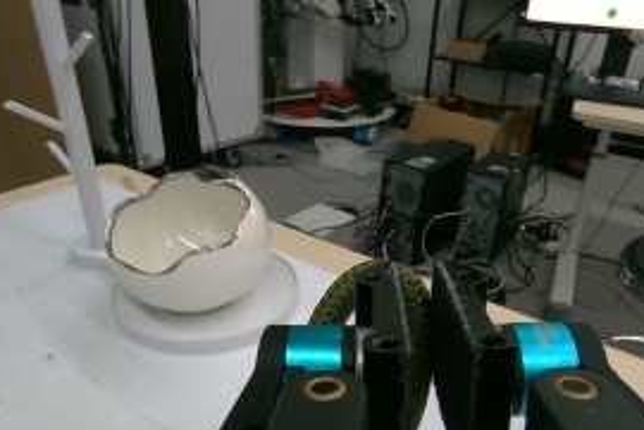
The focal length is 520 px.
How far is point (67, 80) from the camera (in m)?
0.449
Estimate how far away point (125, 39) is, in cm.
197.7
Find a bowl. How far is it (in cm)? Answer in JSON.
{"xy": [203, 271], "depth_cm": 39.6}
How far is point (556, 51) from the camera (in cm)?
279.6
